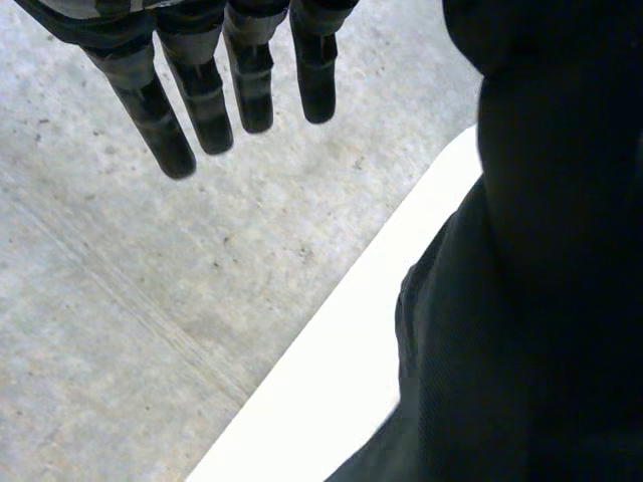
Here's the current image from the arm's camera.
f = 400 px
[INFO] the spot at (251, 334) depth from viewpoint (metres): 0.530
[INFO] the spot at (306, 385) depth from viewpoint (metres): 0.390
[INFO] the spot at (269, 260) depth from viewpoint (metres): 0.572
